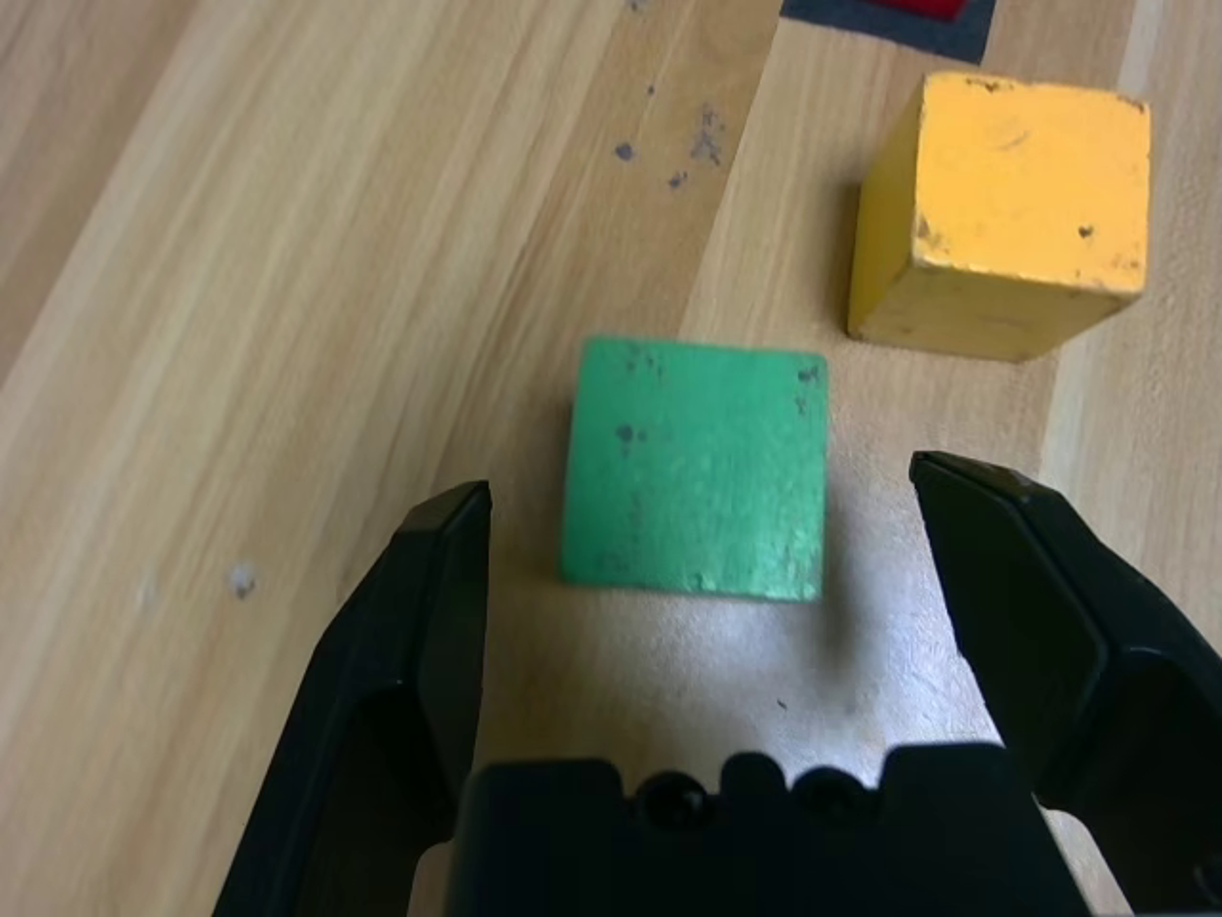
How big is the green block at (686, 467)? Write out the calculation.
Actual size ≈ 4.0 cm
Edges: (570, 458), (823, 478)
Apparent size = √((823 − 570)² + (478 − 458)²) = 254 px
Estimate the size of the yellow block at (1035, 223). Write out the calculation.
Actual size ≈ 5.3 cm
Edges: (862, 200), (1146, 238)
Apparent size = √((1146 − 862)² + (238 − 200)²) = 287 px
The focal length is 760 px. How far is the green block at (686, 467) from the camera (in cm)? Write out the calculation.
Distance from the camera = focal length × actual size / apparent size = 760 × 4.0 / 254 = 12.0 cm
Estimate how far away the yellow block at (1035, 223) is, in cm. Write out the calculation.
Distance from the camera = focal length × actual size / apparent size = 760 × 5.3 / 287 = 14.0 cm
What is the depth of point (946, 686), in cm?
14.9
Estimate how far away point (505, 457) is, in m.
0.160
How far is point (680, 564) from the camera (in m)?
0.118
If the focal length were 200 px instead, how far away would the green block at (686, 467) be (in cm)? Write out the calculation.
Distance from the camera = focal length × actual size / apparent size = 200 × 4.0 / 254 = 3.1 cm
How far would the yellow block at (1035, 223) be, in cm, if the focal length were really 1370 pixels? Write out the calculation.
Distance from the camera = focal length × actual size / apparent size = 1370 × 5.3 / 287 = 25.3 cm
